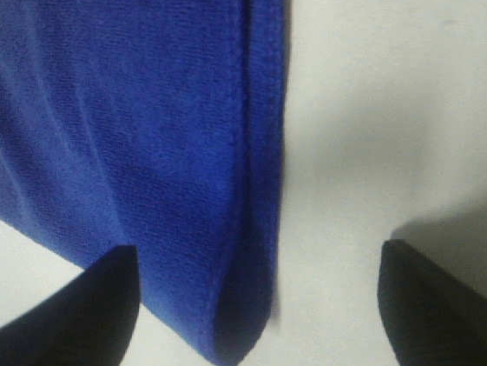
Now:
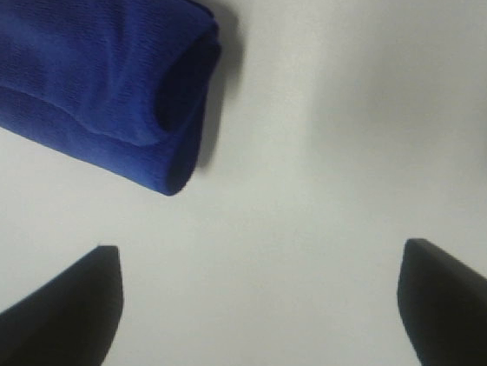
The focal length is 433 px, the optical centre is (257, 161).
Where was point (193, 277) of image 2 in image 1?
out of view
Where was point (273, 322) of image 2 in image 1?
out of view
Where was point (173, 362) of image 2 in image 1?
out of view
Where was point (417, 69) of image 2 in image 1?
[286, 303]
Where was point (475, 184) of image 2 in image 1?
out of view
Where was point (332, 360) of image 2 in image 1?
out of view
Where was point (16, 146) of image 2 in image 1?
out of view
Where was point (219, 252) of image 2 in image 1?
out of view
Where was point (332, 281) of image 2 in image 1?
out of view
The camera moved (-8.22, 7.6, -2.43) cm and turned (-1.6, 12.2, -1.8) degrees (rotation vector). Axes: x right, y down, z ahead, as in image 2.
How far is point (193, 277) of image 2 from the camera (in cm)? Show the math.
Match in image 1: out of view, so can't triangulate
Depth ≈ 24.5 cm
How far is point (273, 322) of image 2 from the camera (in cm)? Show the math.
Match in image 1: out of view, so can't triangulate
Depth ≈ 23.4 cm
